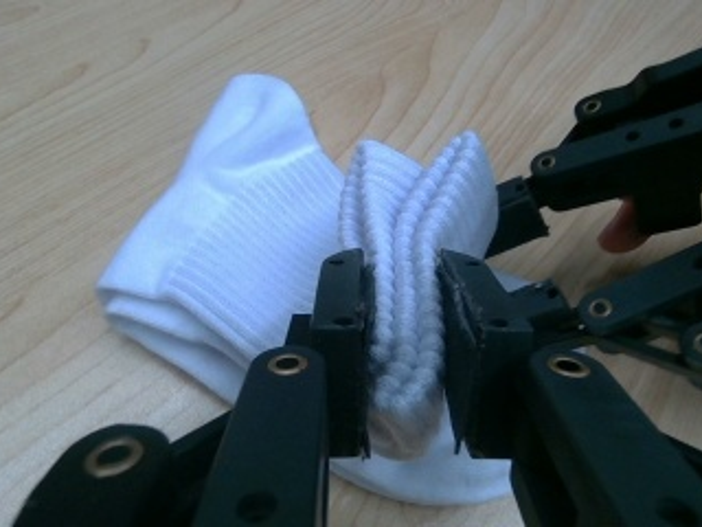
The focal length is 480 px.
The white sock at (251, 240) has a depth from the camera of 128 millimetres.
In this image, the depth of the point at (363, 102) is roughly 226 millimetres.
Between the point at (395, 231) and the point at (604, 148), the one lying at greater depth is the point at (604, 148).
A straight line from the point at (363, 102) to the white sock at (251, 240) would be 125 millimetres long.
